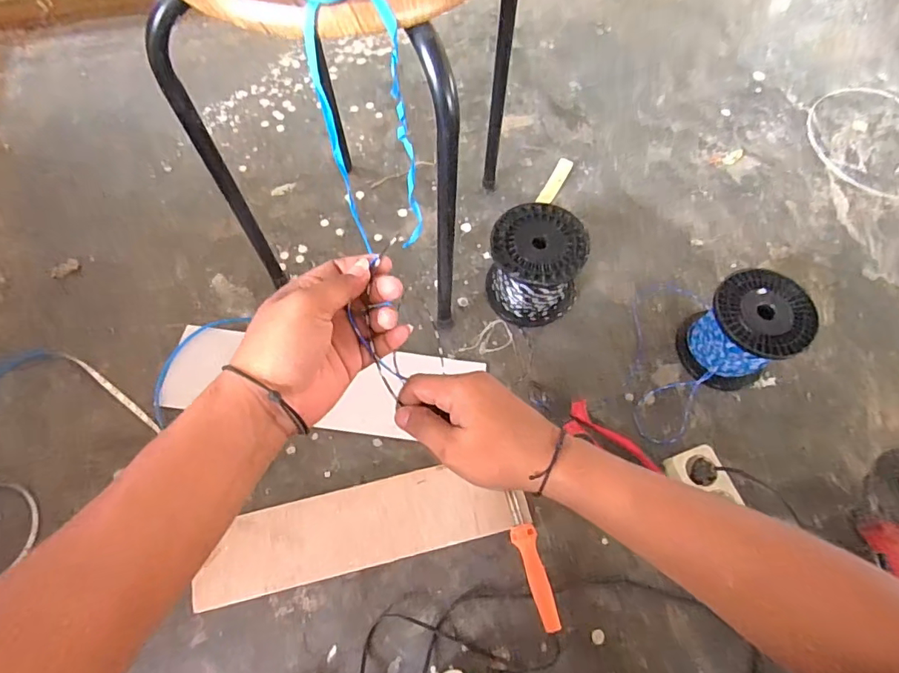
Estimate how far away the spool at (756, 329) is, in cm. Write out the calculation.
Endpoints: (683, 366), (804, 289)
Actual size ≈ 18.8 cm
Size in pixels = √((804 - 683)² + (366 - 289)²) = 143 px
Focal length ≈ 510 px
Distance from the camera = focal length · actual size / size in pixels = 510 · 18.8 / 143 = 67.0 cm
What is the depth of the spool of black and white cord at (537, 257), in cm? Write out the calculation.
Endpoints: (535, 202), (535, 327)
Actual size ≈ 17.3 cm
Size in pixels = 327 - 202 = 125 px
Distance from the camera = focal length · actual size / size in pixels = 510 · 17.3 / 125 = 70.6 cm
